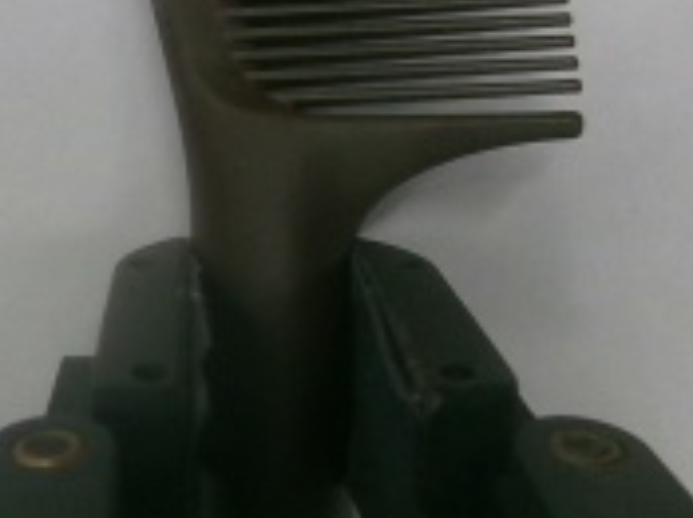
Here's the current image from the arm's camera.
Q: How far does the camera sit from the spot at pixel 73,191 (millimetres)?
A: Roughly 105 mm
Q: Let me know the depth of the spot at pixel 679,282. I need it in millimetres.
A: Roughly 122 mm
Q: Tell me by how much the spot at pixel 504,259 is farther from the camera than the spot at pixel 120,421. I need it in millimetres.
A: Roughly 48 mm
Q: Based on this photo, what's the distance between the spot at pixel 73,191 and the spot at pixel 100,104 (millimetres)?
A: Roughly 12 mm
